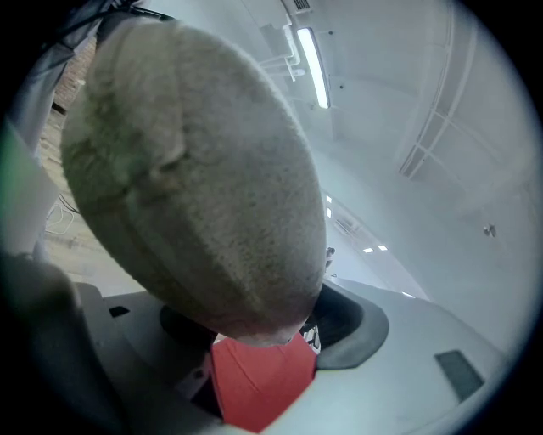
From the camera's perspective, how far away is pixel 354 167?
8.217 feet

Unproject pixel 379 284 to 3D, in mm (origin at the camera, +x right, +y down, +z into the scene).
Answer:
(6233, 4020, 5523)

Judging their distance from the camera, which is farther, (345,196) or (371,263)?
(371,263)

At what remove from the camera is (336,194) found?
2542 mm

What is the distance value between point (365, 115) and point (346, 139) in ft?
3.038

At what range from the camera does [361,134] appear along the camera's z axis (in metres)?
2.160

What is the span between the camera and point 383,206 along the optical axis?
206.3 centimetres

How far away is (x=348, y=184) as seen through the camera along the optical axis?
2498mm

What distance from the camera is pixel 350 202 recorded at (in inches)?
93.71

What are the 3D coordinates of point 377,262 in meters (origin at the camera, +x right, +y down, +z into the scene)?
(5.861, 2.650, 5.673)

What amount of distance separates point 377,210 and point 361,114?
1.885 meters

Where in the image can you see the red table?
[255, 381]

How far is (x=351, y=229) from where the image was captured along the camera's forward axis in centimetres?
690.5

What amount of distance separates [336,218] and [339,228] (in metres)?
0.669

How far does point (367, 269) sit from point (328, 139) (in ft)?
24.203

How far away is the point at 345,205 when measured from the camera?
2.395m

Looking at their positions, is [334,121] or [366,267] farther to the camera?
[366,267]

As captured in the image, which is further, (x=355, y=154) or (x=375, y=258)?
(x=375, y=258)
